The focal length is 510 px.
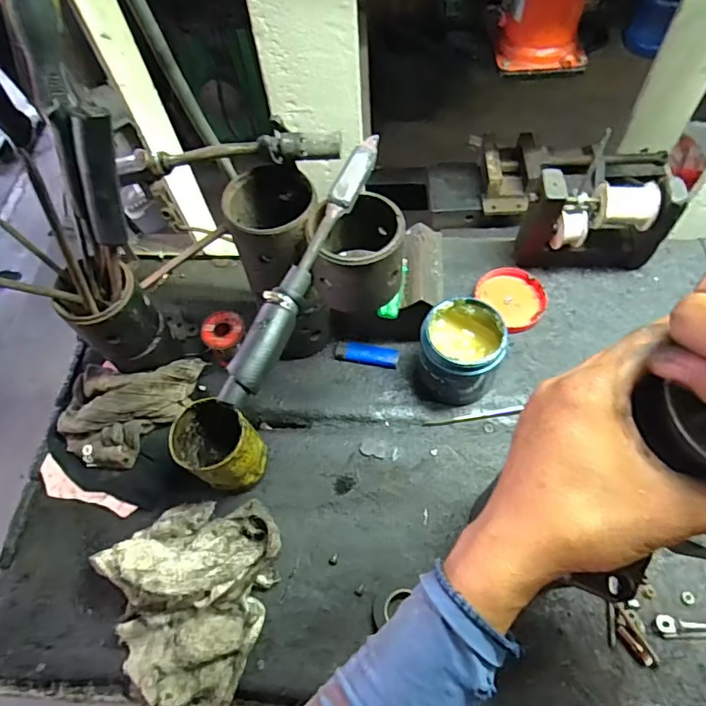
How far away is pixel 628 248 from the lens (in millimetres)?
671

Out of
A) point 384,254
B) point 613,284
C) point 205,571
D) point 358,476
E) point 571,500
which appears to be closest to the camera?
point 571,500

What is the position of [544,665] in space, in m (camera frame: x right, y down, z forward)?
(0.183, 0.300, 0.488)

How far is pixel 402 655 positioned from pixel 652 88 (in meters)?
1.170

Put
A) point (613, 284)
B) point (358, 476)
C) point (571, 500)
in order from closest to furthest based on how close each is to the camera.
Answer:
1. point (571, 500)
2. point (358, 476)
3. point (613, 284)

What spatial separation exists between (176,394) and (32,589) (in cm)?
25.1

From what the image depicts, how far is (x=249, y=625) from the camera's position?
1.666 ft

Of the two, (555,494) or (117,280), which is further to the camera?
(117,280)

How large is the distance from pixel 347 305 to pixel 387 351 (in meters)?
0.164

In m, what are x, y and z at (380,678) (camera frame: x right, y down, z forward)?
(0.013, 0.160, 0.250)

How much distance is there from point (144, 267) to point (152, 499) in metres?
0.342

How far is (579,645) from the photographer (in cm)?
49.3

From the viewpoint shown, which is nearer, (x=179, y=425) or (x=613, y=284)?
(x=179, y=425)

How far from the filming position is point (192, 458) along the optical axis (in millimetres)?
543

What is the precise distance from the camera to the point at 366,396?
0.627 m

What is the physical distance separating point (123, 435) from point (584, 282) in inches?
24.57

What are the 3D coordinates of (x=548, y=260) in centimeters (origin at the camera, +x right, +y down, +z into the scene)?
(26.6, -12.7, 69.5)

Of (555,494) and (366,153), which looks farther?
(366,153)

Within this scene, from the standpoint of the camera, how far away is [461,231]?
40.01 inches

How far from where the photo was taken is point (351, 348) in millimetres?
650

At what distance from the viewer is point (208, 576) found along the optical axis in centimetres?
48.4

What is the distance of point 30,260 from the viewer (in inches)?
92.45

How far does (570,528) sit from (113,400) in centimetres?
52.3
